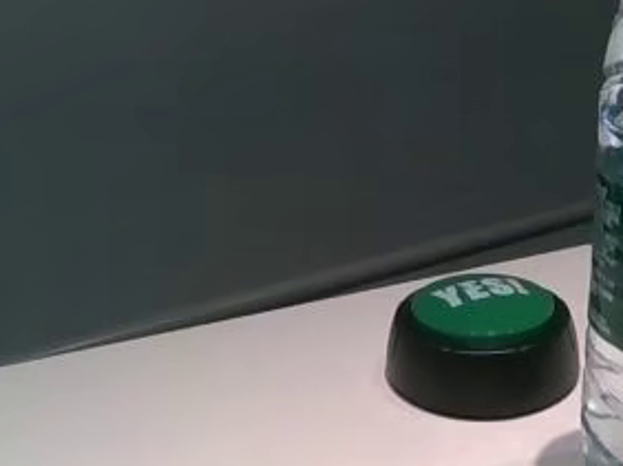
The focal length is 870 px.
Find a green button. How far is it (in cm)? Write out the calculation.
Location: (484, 312)
Opposite edges: (414, 311), (553, 311)
Size in pixels = 553 - 414 = 139 px
Actual size ≈ 5.9 cm
Depth = focal length × actual size / size in pixels = 870 × 5.9 / 139 = 36.9 cm
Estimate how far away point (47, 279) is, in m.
0.81
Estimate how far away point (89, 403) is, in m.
0.38
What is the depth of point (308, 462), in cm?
33.4
